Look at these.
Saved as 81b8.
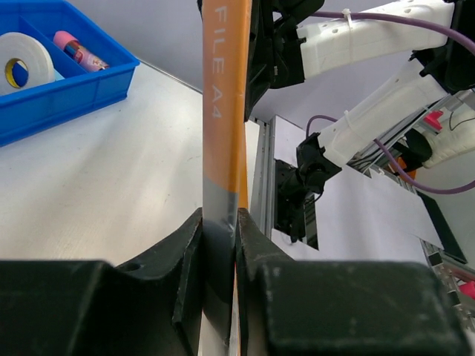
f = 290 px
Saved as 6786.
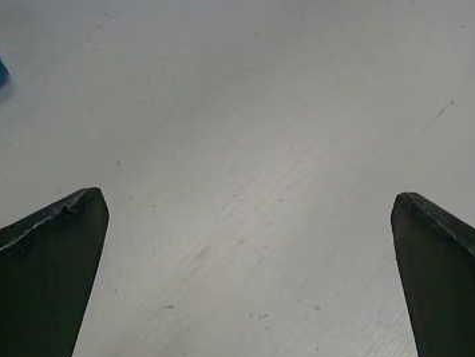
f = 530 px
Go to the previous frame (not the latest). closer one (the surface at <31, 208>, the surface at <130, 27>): The surface at <31, 208>.
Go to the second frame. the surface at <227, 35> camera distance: 39.1 cm.
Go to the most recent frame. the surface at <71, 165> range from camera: 35.0 cm.
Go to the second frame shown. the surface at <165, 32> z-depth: 38.9 cm.
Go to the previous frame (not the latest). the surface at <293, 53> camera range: 37.8 cm.
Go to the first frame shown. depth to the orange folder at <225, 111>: 9.8 cm.
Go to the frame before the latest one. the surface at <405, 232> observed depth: 79.9 cm.
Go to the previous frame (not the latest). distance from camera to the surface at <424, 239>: 82.7 cm.
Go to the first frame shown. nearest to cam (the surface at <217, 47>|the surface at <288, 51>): The surface at <217, 47>.
